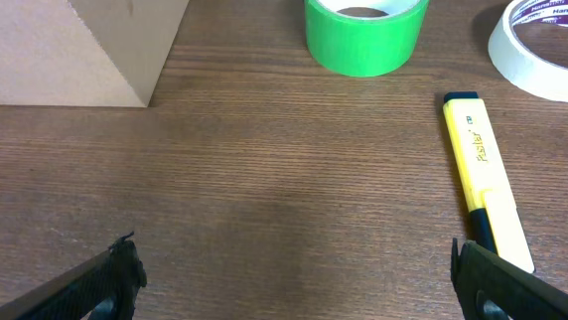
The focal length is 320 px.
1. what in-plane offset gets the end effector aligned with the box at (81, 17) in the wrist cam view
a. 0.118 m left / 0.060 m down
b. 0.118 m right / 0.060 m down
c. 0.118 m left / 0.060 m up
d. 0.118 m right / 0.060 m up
c
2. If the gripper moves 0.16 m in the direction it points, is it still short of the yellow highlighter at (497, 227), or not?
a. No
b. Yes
a
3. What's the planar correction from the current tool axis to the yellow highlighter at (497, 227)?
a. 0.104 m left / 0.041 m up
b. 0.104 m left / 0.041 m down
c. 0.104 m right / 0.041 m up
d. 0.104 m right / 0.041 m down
d
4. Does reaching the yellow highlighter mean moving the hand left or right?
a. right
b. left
a
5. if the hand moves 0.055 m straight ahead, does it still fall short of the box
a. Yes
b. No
a
